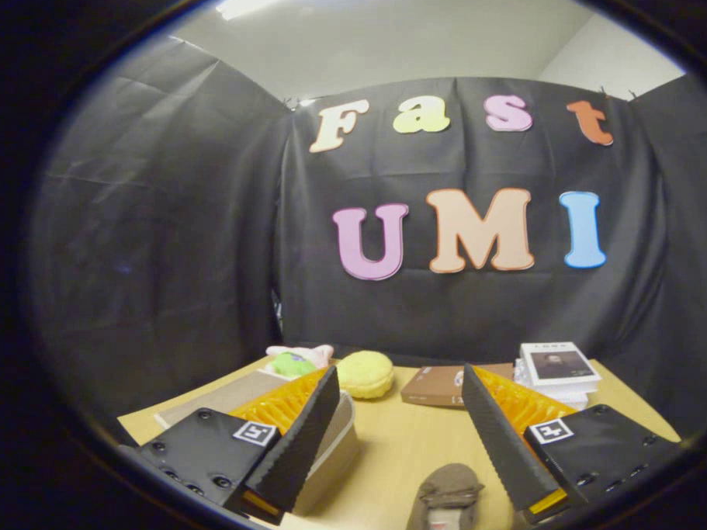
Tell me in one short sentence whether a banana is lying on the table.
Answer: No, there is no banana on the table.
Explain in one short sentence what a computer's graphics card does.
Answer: A graphics card processes and produces the images shown on a screen.
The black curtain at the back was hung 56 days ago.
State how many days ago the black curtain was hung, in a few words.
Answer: 56 days ago
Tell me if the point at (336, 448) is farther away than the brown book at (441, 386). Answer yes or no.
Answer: no
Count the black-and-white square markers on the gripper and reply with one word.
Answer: Two
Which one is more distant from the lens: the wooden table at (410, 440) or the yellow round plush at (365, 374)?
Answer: the yellow round plush
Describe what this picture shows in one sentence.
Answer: A two-fingered gripper reaches over a wooden table holding soft toys, books and a brown shoe, in front of a black curtain with colourful letters on it.
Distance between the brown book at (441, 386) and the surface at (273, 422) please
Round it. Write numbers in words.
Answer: fifty-five centimetres
